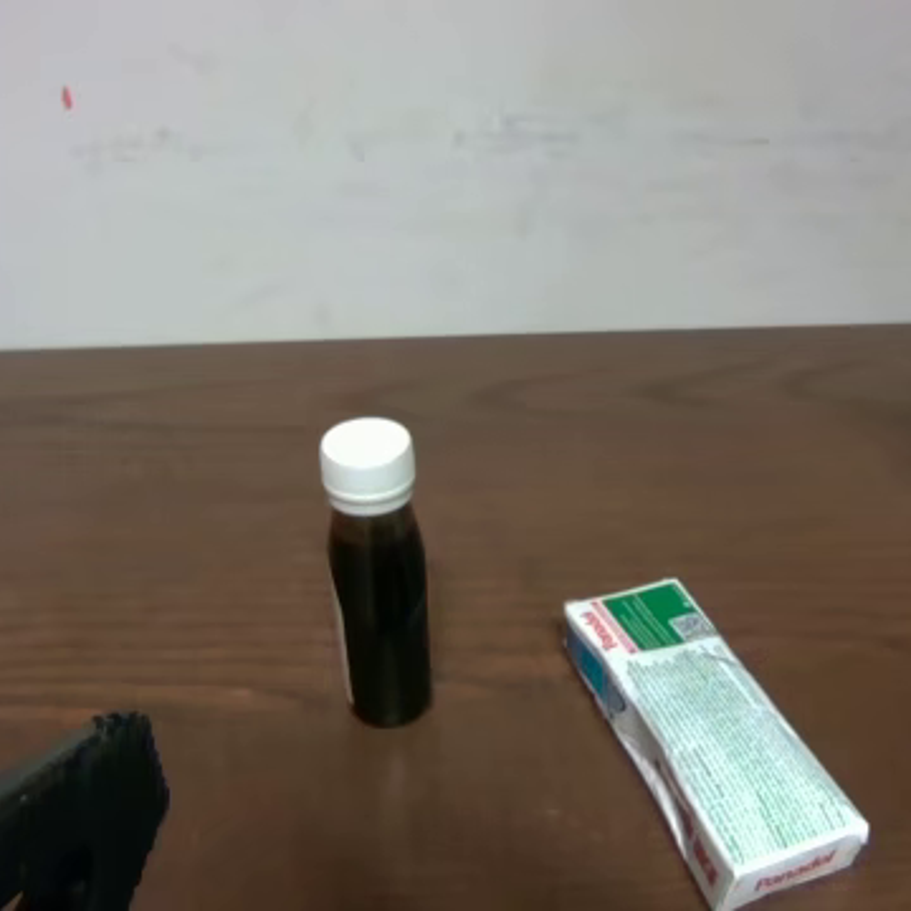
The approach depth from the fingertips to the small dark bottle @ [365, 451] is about 16.2 cm.
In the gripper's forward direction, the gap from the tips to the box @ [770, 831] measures 9.7 cm.
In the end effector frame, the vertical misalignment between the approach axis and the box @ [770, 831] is 13.3 cm down.
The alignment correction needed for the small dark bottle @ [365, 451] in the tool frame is 5.2 cm left and 4.0 cm down.
